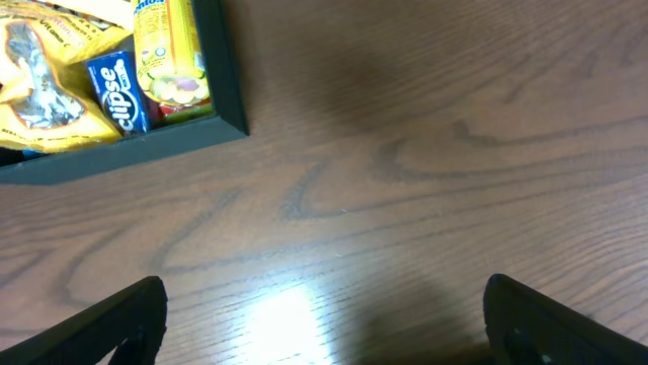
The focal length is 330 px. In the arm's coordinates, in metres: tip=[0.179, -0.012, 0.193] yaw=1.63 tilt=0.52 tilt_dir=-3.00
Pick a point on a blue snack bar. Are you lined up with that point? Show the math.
Blue snack bar: pixel (127, 106)
Where the gripper would land: (332, 238)
Gap right in the image: about -0.166 m
Gap up in the image: about 0.109 m
Image right, in the arm's axes = (cos(yaw), sin(yaw)) = (cos(1.63), sin(1.63)) = (-0.059, 0.998)
Image up, in the arm's axes = (-sin(yaw), cos(yaw)) = (-0.998, -0.059)
Move = gap right * image right + gap up * image up = -0.166 * (-0.059, 0.998) + 0.109 * (-0.998, -0.059) = (-0.099, -0.172) m
New position = tip + move = (0.179, -0.012) + (-0.099, -0.172) = (0.080, -0.184) m
Length of the move = sqrt((-0.099)^2 + (-0.172)^2) = 0.198 m
Lined up (within 0.02 m)? 0.198 >= 0.02, so no
